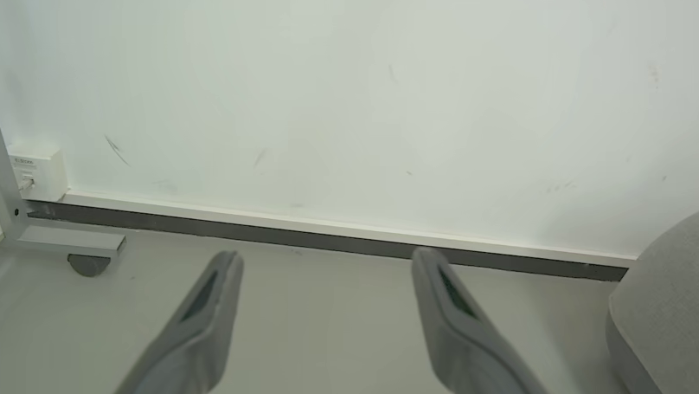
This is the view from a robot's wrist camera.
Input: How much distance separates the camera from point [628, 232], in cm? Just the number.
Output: 90.8
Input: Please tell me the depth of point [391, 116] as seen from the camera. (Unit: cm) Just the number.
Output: 75.4
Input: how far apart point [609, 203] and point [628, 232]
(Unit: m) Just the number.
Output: 0.100
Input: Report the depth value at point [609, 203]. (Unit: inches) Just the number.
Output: 34.1
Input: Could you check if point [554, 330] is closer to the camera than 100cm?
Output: Yes
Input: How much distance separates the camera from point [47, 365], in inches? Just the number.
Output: 21.6
